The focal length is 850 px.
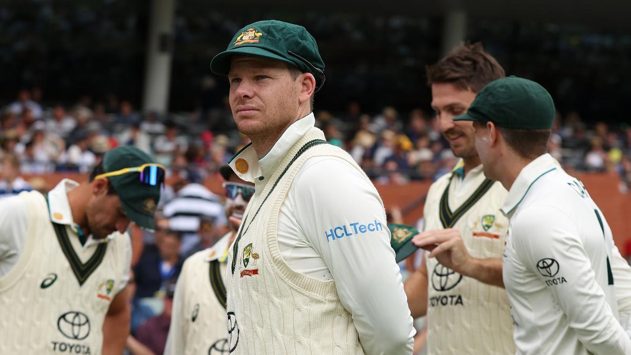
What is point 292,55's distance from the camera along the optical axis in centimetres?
277

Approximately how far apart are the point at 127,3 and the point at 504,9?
11.1m

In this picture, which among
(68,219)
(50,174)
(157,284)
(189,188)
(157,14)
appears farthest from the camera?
(157,14)

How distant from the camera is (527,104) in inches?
140

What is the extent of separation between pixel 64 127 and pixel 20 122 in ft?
3.35

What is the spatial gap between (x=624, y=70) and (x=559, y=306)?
27.9m

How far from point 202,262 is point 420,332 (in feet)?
13.5

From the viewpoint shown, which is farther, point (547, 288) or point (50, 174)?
point (50, 174)

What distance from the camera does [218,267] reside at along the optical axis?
4.54m

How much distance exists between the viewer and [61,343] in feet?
13.8

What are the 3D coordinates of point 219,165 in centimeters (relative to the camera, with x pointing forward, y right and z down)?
(1419, -161, -21)

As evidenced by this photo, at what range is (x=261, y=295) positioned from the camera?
105 inches

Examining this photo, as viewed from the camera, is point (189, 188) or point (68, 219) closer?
point (68, 219)

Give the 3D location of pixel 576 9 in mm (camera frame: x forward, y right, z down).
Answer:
(25173, 7683, -4938)

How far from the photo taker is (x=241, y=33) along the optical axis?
2842mm

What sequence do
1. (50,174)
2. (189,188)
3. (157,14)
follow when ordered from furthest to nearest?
(157,14)
(50,174)
(189,188)

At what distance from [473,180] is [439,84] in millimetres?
529

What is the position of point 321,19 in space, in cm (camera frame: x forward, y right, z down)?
(2696, 20, -502)

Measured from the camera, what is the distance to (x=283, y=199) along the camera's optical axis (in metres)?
2.71

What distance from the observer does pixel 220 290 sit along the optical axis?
4479 millimetres

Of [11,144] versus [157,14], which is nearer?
[11,144]

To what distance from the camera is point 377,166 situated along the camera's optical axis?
1630 cm

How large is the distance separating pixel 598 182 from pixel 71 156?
9.96 meters
